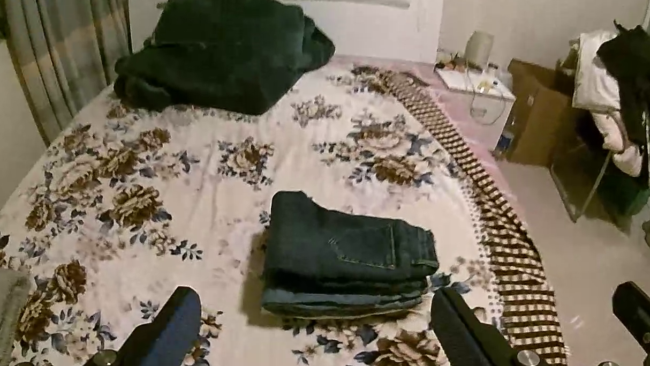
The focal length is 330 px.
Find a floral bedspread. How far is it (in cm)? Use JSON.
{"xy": [205, 178], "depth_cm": 91.6}
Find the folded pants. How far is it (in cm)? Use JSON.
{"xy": [350, 259], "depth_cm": 59.2}
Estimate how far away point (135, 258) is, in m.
0.712
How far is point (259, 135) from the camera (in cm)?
107.8
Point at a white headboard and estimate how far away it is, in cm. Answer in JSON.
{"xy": [365, 17], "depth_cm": 155.9}
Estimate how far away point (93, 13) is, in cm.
122.0
